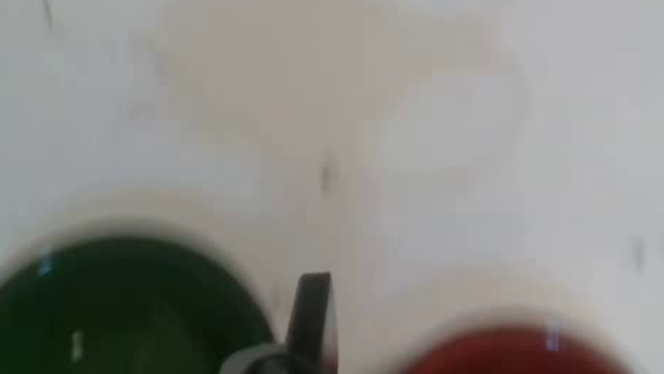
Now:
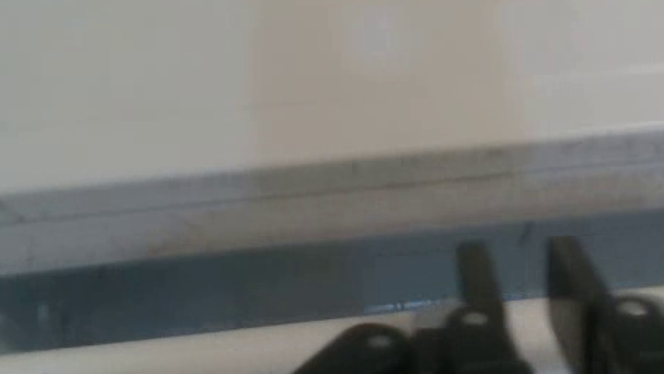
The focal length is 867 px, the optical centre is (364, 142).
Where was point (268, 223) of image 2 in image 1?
out of view
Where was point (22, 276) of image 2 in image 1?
out of view
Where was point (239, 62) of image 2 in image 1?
out of view
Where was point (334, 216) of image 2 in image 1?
out of view
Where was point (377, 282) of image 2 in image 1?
out of view
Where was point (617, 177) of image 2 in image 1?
out of view
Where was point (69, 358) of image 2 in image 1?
out of view
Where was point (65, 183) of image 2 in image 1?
out of view
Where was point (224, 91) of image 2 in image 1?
out of view
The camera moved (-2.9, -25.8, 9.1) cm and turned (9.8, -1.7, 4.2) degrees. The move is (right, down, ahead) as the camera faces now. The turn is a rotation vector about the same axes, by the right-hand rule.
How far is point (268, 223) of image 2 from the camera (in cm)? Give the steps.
In image 1: out of view, so can't triangulate
Depth by eye ≈ 25.4 cm
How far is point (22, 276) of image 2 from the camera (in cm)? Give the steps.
In image 1: out of view, so can't triangulate
Depth by eye ≈ 26.4 cm
